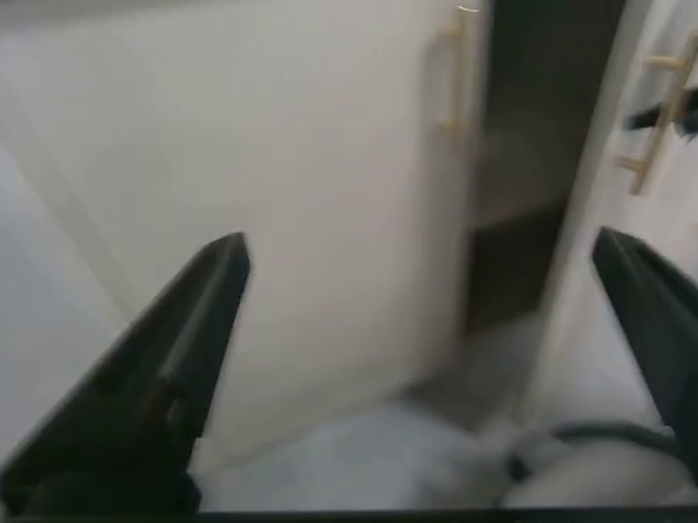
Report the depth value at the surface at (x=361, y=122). 17.6 in
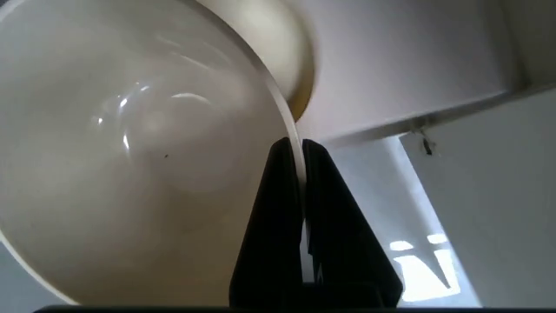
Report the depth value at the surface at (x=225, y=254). 5.9 in
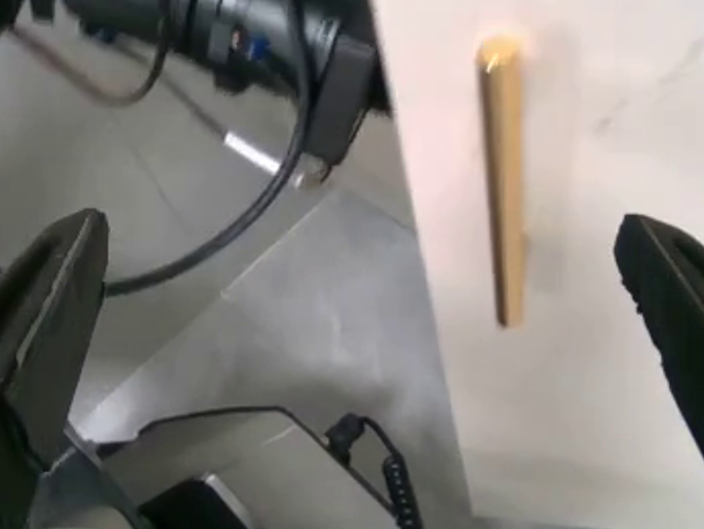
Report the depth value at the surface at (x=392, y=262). 38.5 in
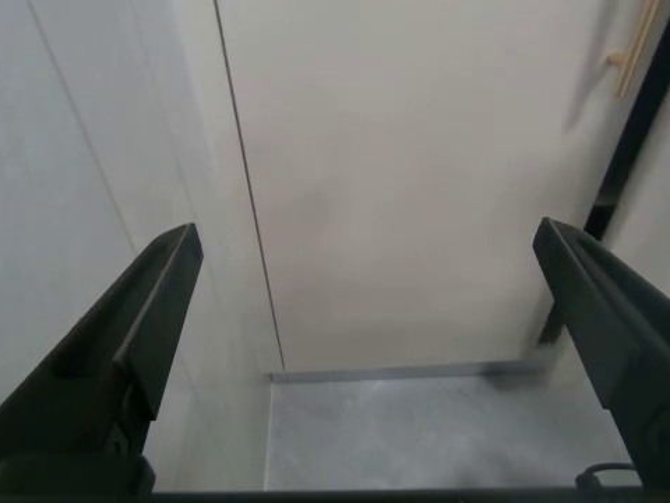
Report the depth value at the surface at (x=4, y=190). 6.4 in
